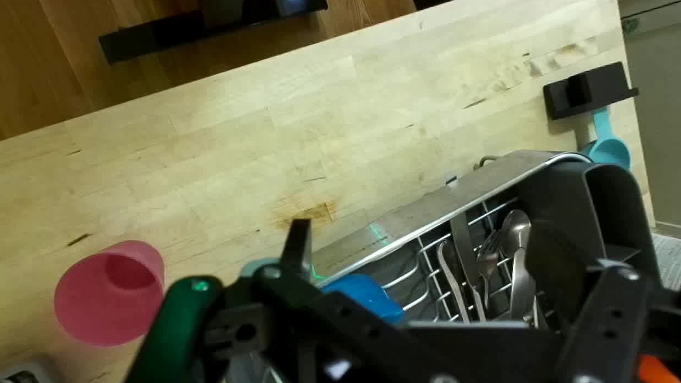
Q1. How much farther off is the rack at <420, 216> than pixel <412, 339>? Give it in centimetres. Reply in plain English.
A1. The rack at <420, 216> is more remote from the camera than pixel <412, 339> by 29.1 centimeters.

Q2. Compute the depth of the cup at <110, 296> in camera coordinates. Give it in centimetres. Reply in plain English.
A2. The distance between the camera and the cup at <110, 296> comes out to 38.4 centimeters.

Q3. Compared to pixel <217, 98>, how much farther from the lens is pixel <490, 40>? Give it in centimetres. Reply in plain English.
A3. Subtracting the depth of pixel <217, 98> from that of pixel <490, 40> gives 7.0 centimeters.

Q4. Could you check if pixel <337, 67> is closer to the camera than 90 centimeters? Write 1 for yes and 0 for no.
A4. 1

Q5. Measure the straight-line distance from the cup at <110, 296> to the rack at <420, 216>. Give it in centimetres. Reply in plain English.
A5. Between the cup at <110, 296> and the rack at <420, 216>, the distance is 30.3 centimeters.

Q6. Estimate how far pixel <29, 230> lies from pixel <490, 40> in the physical scene. Give it in centimetres. Reply in plain English.
A6. Pixel <490, 40> and pixel <29, 230> are 51.7 centimeters apart.

Q7. Relative to the camera, is pixel <283, 33> nearer than pixel <29, 230>? Write 1 for yes and 0 for no.
A7. 0

